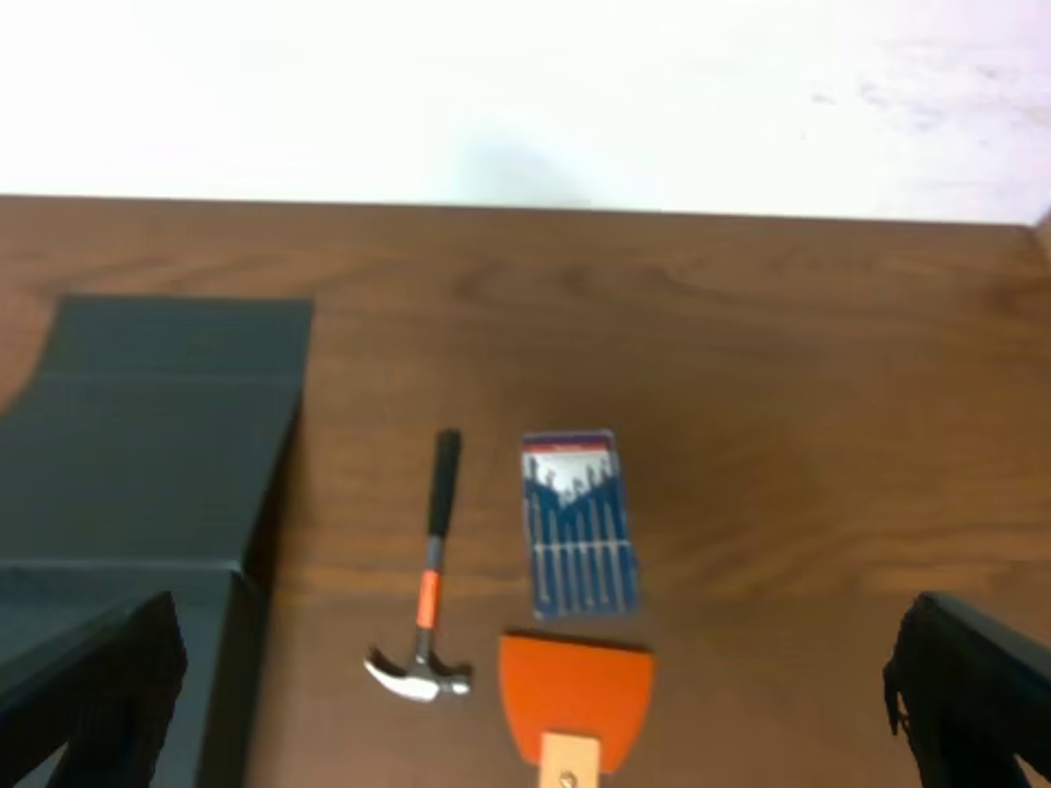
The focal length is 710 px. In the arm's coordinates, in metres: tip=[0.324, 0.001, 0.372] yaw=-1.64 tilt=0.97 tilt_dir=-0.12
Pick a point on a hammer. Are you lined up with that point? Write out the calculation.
Hammer: pixel (425, 679)
Spot straight below the gripper: (473, 781)
Gap right in the picture ≈ -0.032 m
Gap up in the picture ≈ 0.055 m
Picture right, in the arm's axes = (cos(yaw), sin(yaw)) = (cos(-1.64), sin(-1.64)) = (-0.069, -0.998)
Picture up, in the arm's axes = (-sin(yaw), cos(yaw)) = (0.998, -0.069)
Move = gap right · picture right + gap up · picture up = -0.032 · (-0.069, -0.998) + 0.055 · (0.998, -0.069) = (0.057, 0.028) m
New position = tip + move = (0.324, 0.001) + (0.057, 0.028) = (0.381, 0.029) m
Distance to move = √(0.057² + 0.028²) = 0.064 m
Lined up (within 0.02 m)? 0.064 ≥ 0.02, so no
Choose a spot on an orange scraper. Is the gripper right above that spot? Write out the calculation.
Orange scraper: pixel (576, 688)
Spot straight below the gripper: (473, 781)
Gap right in the picture ≈ 0.063 m
Gap up in the picture ≈ 0.052 m
Picture right, in the arm's axes = (cos(yaw), sin(yaw)) = (cos(-1.64), sin(-1.64)) = (-0.069, -0.998)
Picture up, in the arm's axes = (-sin(yaw), cos(yaw)) = (0.998, -0.069)
Move = gap right · picture right + gap up · picture up = 0.063 · (-0.069, -0.998) + 0.052 · (0.998, -0.069) = (0.048, -0.066) m
New position = tip + move = (0.324, 0.001) + (0.048, -0.066) = (0.372, -0.065) m
Distance to move = √(0.048² + (-0.066)²) = 0.082 m
Lined up (within 0.02 m)? 0.082 ≥ 0.02, so no
